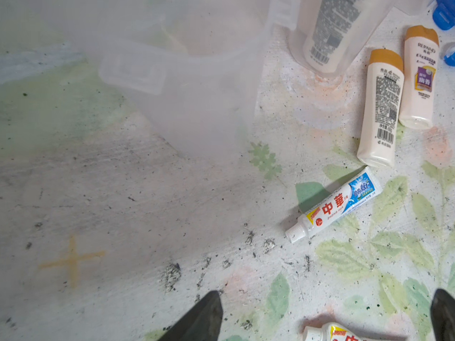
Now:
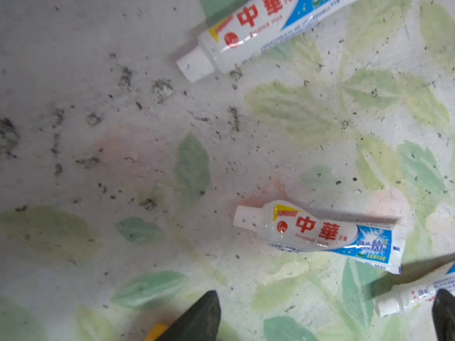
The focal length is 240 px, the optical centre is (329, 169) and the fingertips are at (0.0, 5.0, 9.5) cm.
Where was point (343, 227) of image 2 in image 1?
out of view
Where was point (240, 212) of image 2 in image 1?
[309, 331]
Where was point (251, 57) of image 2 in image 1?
[325, 227]
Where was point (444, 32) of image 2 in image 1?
[425, 209]
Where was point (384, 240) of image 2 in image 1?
out of view
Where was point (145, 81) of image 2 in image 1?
[260, 239]
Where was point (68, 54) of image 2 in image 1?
[222, 224]
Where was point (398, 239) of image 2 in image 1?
out of view
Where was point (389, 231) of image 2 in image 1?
out of view
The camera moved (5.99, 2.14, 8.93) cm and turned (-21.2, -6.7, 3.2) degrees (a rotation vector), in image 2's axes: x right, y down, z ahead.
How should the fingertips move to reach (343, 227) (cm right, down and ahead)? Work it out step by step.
Same point in image 1: out of view, so can't triangulate
Depth ≈ 13.7 cm
Right of the camera ≈ 0.8 cm
Down from the camera ≈ 3.1 cm
From the fingertips = (right, down, depth) - fingertips = (0.8, 3.1, 13.7) - (0.0, 5.0, 9.5) = (0.8, -1.9, 4.2) cm
Between the fingers? no
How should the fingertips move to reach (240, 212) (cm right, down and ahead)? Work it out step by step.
Same point in image 1: (309, 331)
Lens distortion: small
With the camera's turn undone = (309, 331) rotated by (21.2, 6.7, -3.2) degrees = (344, 223)
Disparity in x = 344 - 240 = 104 px
Pixels from centre = 344 - 329 = 15 px
Depth = (focal length × move right - pixels from centre × move ahead) / disparity = (240 × 5.99 - 15 × 8.93) / 104 = (1437.6 - 133.95) / 104 = 1303.65 / 104 = 12.5 cm
Right of the camera ≈ -4.7 cm
Down from the camera ≈ 2.1 cm
From the fingertips = (right, down, depth) - fingertips = (-4.7, 2.1, 12.5) - (0.0, 5.0, 9.5) = (-4.7, -2.9, 3.0) cm
Between the fingers? no
